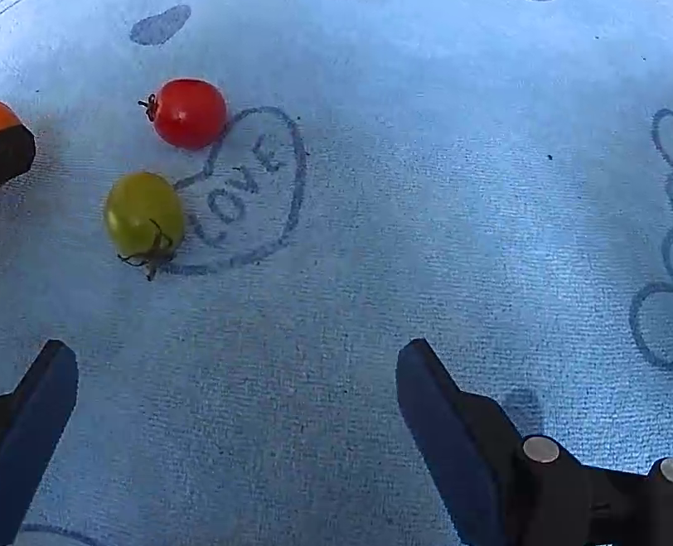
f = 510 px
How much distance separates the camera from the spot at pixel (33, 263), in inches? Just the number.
6.5
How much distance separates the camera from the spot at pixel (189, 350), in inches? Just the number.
6.0
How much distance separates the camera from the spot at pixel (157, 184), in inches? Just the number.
6.2
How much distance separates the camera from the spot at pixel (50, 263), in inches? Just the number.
6.5
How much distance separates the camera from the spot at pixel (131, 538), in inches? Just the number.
4.8
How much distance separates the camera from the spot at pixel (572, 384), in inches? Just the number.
5.7
